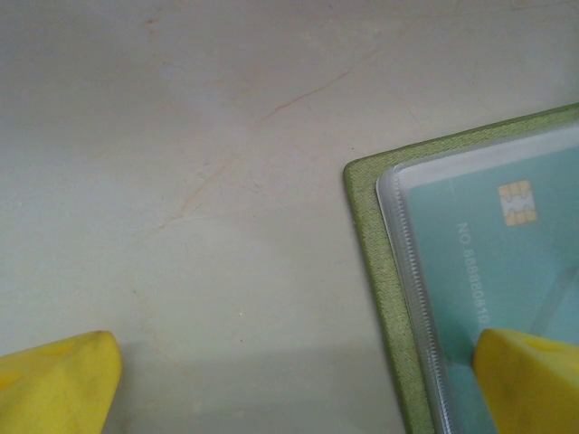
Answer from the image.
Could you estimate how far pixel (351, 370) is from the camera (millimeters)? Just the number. 102
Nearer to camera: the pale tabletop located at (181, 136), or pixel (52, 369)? pixel (52, 369)
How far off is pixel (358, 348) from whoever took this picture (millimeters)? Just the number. 102
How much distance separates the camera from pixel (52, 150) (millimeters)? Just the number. 104
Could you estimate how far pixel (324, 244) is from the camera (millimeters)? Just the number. 103
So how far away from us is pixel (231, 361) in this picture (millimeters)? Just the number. 103
